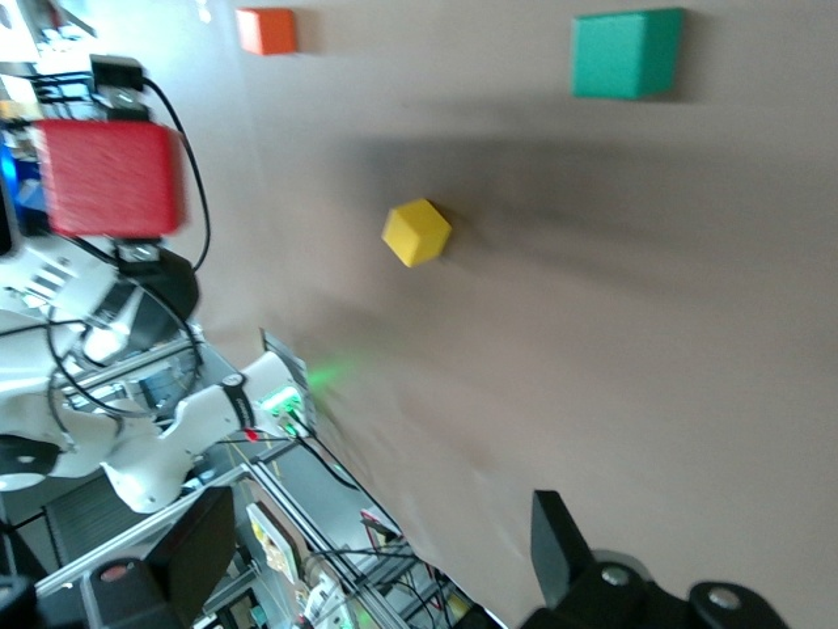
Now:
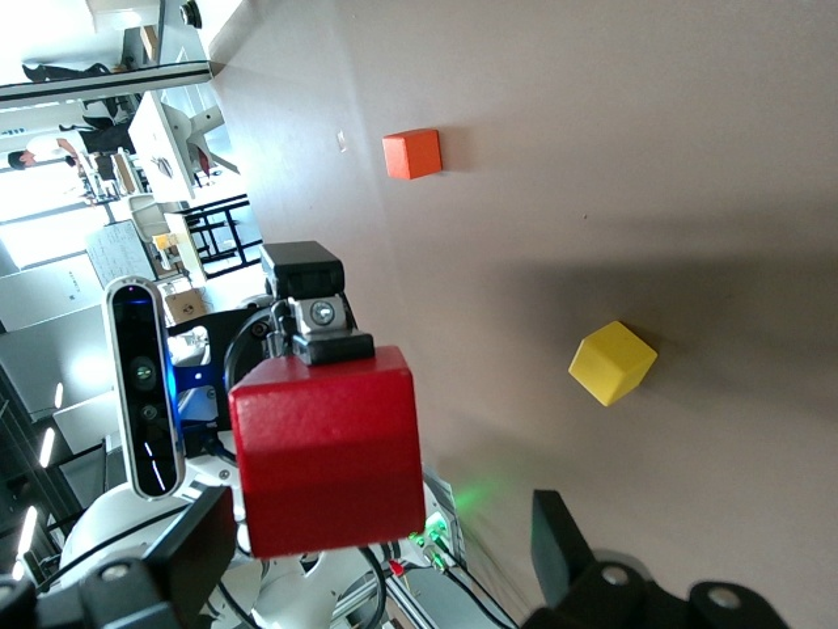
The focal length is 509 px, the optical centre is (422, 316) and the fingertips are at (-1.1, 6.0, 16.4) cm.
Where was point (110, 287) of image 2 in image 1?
out of view
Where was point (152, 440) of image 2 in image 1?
out of view
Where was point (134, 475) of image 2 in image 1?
out of view
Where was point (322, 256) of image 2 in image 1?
[130, 62]
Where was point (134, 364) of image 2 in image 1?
out of view
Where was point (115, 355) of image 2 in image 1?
out of view
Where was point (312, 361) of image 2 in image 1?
[106, 119]
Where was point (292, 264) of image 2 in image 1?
[104, 62]
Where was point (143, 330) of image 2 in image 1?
out of view
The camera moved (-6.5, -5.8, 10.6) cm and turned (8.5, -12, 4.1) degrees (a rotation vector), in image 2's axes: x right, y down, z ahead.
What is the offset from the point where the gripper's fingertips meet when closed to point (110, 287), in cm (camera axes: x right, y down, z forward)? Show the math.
Same point in image 1: out of view, so can't triangulate
Depth by eye ≈ 23.7 cm
Right of the camera ≈ -14.7 cm
Down from the camera ≈ -1.4 cm
From the fingertips = (right, down, depth) - fingertips = (-14.7, -1.4, 23.7) - (-1.1, 6.0, 16.4) = (-13.6, -7.4, 7.3) cm
Is that point where the fingertips would close? no
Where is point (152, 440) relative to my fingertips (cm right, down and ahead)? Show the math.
Same point in image 1: out of view, so can't triangulate
Depth by eye ≈ 24.9 cm
Right of the camera = (x - centre x) · depth / focal length = (152 - 422) · 24.9 / 509 = -13.2 cm
Down from the camera = (y - centre y) · depth / focal length = (440 - 316) · 24.9 / 509 = 6.1 cm
From the fingertips = (right, down, depth) - fingertips = (-13.2, 6.1, 24.9) - (-1.1, 6.0, 16.4) = (-12.1, 0.1, 8.5) cm
Is that point where the fingertips would close? no
